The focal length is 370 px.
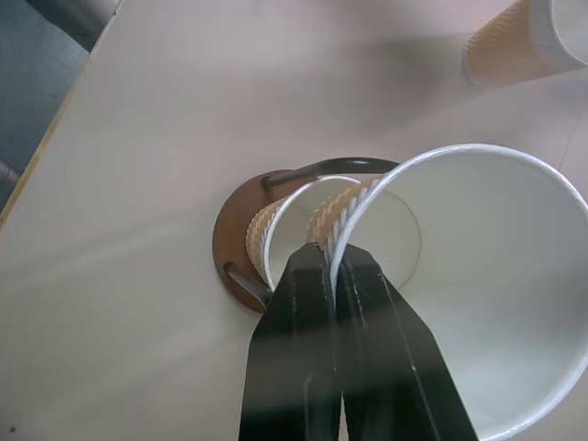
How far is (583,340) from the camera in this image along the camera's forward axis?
0.087 meters

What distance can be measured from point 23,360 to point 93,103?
16.1cm

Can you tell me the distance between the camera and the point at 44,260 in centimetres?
21.6

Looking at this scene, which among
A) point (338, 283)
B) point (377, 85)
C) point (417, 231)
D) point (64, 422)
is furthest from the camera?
point (377, 85)

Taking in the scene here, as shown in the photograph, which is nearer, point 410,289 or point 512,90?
point 410,289

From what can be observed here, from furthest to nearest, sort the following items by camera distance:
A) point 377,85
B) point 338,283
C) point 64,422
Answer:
point 377,85
point 64,422
point 338,283

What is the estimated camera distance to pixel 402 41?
30.5cm

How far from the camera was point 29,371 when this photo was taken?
214 mm

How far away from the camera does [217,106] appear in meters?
0.251

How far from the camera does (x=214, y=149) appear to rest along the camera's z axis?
25.0 centimetres

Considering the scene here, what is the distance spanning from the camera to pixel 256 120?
26.1 cm

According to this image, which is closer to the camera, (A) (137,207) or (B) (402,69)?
(A) (137,207)

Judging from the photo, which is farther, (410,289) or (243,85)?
(243,85)

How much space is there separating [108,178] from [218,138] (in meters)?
0.075

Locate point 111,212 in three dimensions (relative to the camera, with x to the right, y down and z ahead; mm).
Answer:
(-115, -5, 228)

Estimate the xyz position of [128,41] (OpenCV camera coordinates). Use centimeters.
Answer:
(-10.7, -11.6, 23.1)

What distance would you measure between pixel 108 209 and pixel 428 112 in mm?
262

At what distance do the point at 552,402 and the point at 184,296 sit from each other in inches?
8.16

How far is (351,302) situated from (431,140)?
28.1 centimetres

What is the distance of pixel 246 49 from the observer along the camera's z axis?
0.258 m

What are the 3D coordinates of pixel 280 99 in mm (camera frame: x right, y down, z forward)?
(-10, -89, 267)

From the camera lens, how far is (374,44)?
0.969ft

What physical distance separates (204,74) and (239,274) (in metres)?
0.139
